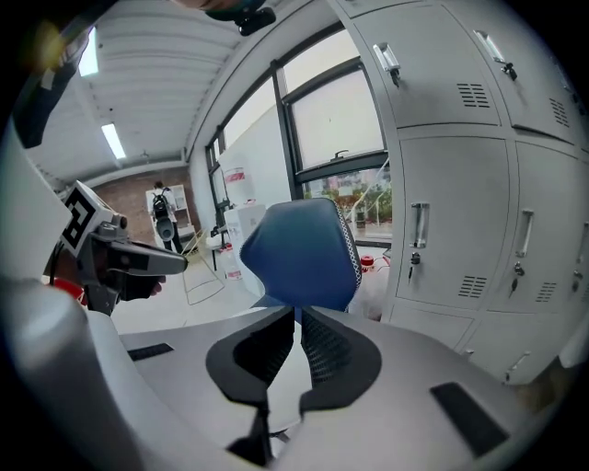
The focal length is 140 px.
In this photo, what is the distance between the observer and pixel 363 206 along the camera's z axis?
3.698ft

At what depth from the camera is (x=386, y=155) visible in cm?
79.8

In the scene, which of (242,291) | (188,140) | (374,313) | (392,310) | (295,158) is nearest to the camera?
(392,310)

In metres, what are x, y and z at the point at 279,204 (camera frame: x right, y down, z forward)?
(-0.071, -0.124, 0.525)

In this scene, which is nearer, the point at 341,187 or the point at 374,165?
the point at 374,165

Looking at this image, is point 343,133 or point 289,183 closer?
point 343,133

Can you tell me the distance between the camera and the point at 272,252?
0.507 metres

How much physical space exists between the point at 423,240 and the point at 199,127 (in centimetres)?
358.5

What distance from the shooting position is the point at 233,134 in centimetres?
201.1

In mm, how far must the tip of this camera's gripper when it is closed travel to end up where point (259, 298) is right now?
1337

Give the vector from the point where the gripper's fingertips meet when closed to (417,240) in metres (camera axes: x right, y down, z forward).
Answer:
(0.303, -0.044, 0.176)

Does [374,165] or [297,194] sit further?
[297,194]

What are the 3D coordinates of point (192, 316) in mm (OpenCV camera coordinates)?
(-1041, 795, 1076)

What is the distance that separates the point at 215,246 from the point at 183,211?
2490mm

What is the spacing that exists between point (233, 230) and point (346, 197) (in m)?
1.056

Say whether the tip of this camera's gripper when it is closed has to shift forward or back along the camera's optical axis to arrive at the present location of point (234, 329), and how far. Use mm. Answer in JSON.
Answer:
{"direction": "back", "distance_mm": 43}

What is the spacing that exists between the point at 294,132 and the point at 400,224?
1409 millimetres

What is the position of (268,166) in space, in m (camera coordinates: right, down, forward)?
(-0.375, -0.892, 1.642)

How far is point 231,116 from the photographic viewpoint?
74.29 inches

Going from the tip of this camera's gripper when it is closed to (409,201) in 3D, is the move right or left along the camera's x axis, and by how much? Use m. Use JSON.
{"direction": "right", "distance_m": 0.274}

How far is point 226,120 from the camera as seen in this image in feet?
6.549

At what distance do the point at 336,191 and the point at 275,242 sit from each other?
0.969 metres

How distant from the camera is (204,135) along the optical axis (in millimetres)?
2302

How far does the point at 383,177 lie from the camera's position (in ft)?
3.051

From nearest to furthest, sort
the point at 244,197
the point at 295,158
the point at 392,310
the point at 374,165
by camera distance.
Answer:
the point at 392,310 < the point at 374,165 < the point at 244,197 < the point at 295,158

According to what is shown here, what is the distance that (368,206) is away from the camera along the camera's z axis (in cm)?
110.3

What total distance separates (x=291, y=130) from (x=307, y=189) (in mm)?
651
